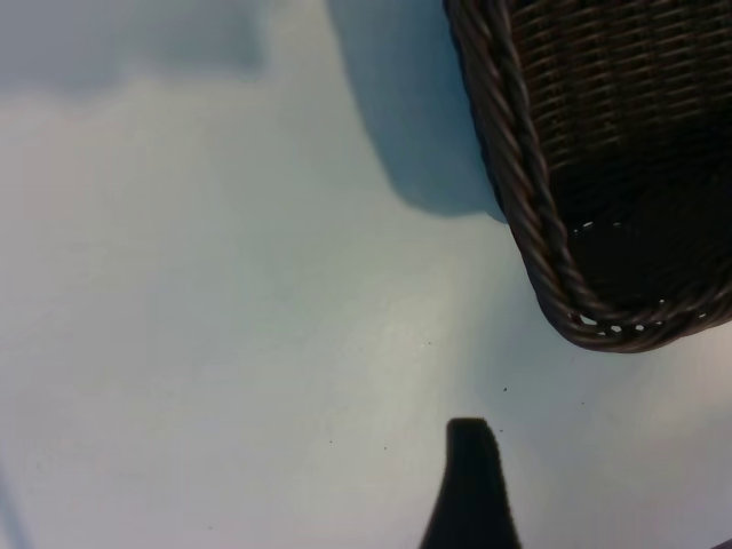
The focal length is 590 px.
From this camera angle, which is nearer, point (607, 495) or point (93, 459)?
point (93, 459)

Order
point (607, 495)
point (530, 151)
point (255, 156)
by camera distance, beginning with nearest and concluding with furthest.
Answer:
1. point (530, 151)
2. point (255, 156)
3. point (607, 495)

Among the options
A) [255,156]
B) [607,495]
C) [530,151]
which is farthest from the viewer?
[607,495]

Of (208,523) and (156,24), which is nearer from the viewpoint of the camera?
(156,24)

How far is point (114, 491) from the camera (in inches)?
10.45

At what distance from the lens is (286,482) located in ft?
0.93

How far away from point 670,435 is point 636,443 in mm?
21

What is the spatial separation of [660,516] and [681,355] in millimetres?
101

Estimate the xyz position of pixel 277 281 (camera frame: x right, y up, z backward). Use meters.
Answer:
(-0.041, -0.010, -0.255)

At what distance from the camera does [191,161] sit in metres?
0.23

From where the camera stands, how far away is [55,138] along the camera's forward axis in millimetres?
221

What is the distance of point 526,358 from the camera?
0.29 meters

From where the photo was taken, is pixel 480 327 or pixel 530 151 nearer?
pixel 530 151

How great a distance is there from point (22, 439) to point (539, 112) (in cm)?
25.5

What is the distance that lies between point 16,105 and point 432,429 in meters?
0.23

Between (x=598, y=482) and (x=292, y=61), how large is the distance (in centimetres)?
27.0

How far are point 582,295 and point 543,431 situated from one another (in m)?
0.14

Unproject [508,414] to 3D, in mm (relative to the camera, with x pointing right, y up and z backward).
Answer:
(68, -79, -301)

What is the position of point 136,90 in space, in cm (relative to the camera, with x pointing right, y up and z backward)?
(-8.9, 6.3, -22.3)

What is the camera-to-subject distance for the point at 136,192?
23.3 cm

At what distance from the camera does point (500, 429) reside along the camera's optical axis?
0.991 ft

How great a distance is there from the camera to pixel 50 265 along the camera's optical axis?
23.3 centimetres

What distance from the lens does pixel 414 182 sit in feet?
0.84
